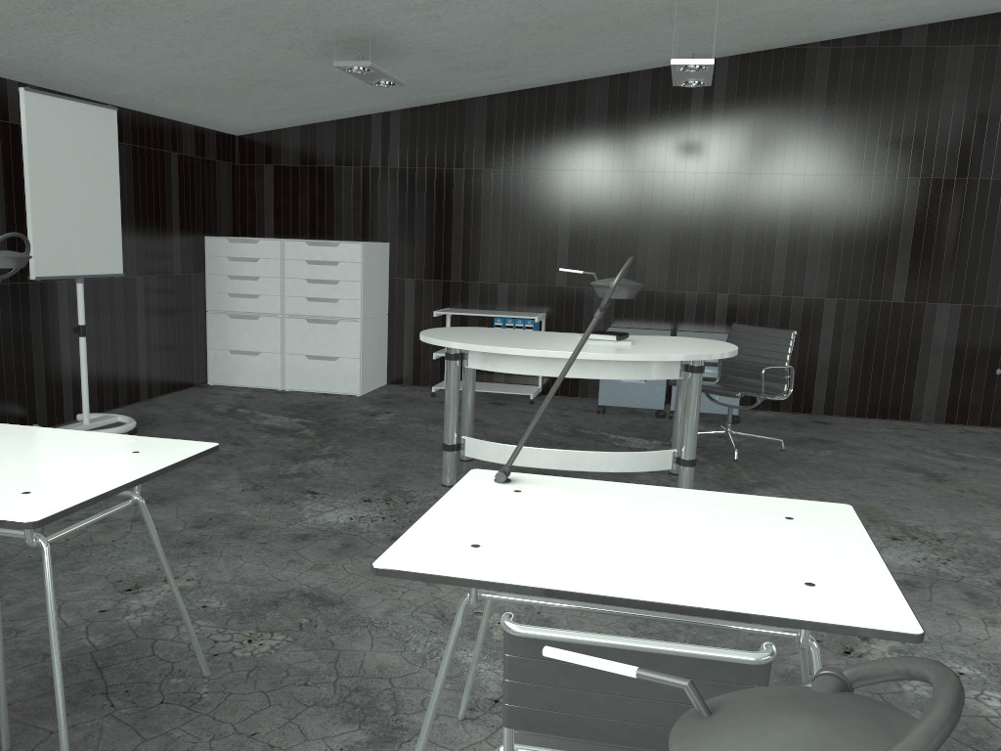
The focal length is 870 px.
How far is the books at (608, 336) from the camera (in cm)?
429.5
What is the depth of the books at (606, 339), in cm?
434.3
